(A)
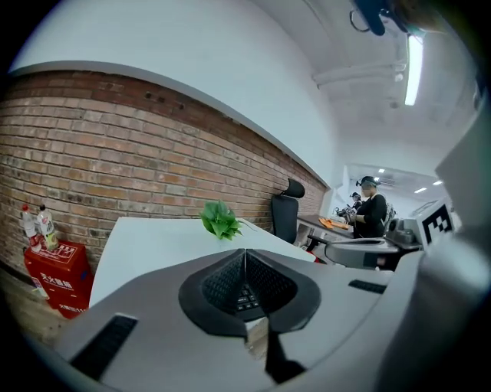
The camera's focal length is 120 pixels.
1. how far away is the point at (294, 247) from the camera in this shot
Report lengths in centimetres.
Relative to the camera, the point at (294, 247) sits at a depth of 55.4 centimeters.
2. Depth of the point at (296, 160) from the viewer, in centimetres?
The image puts the point at (296, 160) at a depth of 116.5 centimeters.
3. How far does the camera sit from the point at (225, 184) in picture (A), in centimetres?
The camera is separated from the point at (225, 184) in picture (A) by 76.9 centimeters.
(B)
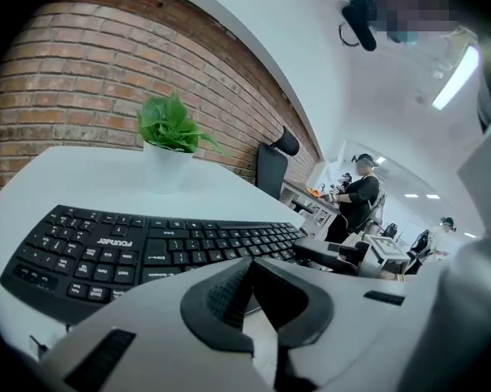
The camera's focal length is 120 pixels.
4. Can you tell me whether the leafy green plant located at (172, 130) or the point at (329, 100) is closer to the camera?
Of the point at (329, 100) and the leafy green plant located at (172, 130), the one nearer the lens is the leafy green plant located at (172, 130).
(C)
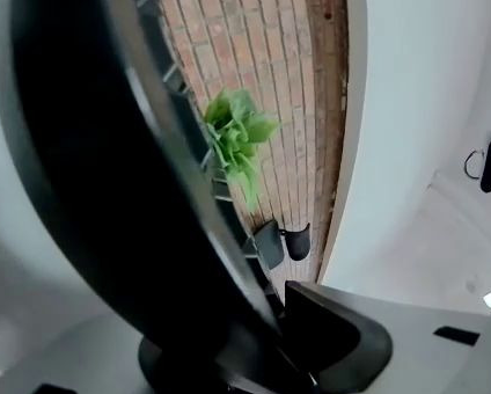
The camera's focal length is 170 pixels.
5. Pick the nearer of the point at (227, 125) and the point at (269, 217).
When the point at (227, 125) and the point at (269, 217) are compared by distance to the camera, the closer is the point at (227, 125).
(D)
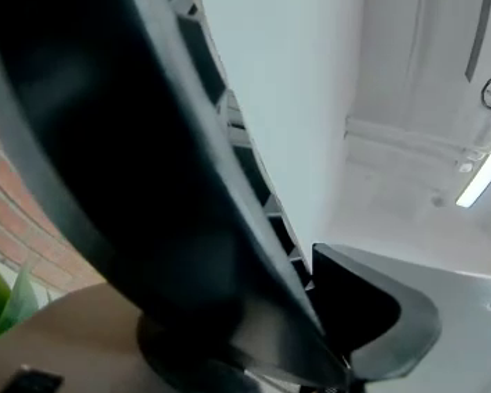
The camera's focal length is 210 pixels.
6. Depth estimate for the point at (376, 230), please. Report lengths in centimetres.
Looking through the camera, the point at (376, 230) is about 280.6 centimeters away.
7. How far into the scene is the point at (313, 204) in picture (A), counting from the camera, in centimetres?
The point at (313, 204) in picture (A) is at a depth of 199.9 centimeters.
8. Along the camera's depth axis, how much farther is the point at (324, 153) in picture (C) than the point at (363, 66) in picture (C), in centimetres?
Relative to the camera, the point at (324, 153) in picture (C) is deeper than the point at (363, 66) in picture (C) by 36.3 centimeters.
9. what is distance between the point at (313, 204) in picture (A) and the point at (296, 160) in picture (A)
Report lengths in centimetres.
The vector from the point at (313, 204) in picture (A) to the point at (296, 160) in picture (A) has a length of 125.3 centimeters.
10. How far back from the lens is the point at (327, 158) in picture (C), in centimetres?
The distance between the lens and the point at (327, 158) in picture (C) is 84.1 centimeters.
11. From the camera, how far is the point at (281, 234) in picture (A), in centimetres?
Relative to the camera, the point at (281, 234) in picture (A) sits at a depth of 100.7 centimeters.
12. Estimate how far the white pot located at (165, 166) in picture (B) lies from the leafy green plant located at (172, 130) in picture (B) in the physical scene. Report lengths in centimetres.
Measured point to point, the leafy green plant located at (172, 130) in picture (B) and the white pot located at (165, 166) in picture (B) are 6.5 centimeters apart.
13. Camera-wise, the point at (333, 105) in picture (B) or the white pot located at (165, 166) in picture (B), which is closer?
Looking at the point at (333, 105) in picture (B) and the white pot located at (165, 166) in picture (B), what sits nearer the lens is the white pot located at (165, 166) in picture (B).
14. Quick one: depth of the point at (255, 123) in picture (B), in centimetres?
Seen from the camera, the point at (255, 123) in picture (B) lies at a depth of 79.1 centimeters.
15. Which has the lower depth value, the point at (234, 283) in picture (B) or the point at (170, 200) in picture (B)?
Of the point at (234, 283) in picture (B) and the point at (170, 200) in picture (B), the camera is closer to the point at (234, 283) in picture (B).
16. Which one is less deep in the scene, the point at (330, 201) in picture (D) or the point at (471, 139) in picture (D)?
Of the point at (330, 201) in picture (D) and the point at (471, 139) in picture (D), nearest the camera position is the point at (471, 139) in picture (D).
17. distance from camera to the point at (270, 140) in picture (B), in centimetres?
The point at (270, 140) in picture (B) appears at a camera distance of 99.8 centimeters.
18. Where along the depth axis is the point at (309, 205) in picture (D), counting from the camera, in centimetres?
The image puts the point at (309, 205) in picture (D) at a depth of 169.3 centimeters.
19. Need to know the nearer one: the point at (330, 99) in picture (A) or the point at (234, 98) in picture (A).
Looking at the point at (330, 99) in picture (A) and the point at (234, 98) in picture (A), what sits nearer the lens is the point at (234, 98) in picture (A).
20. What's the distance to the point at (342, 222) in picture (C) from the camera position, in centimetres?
The point at (342, 222) in picture (C) has a depth from the camera of 106.4 centimeters.
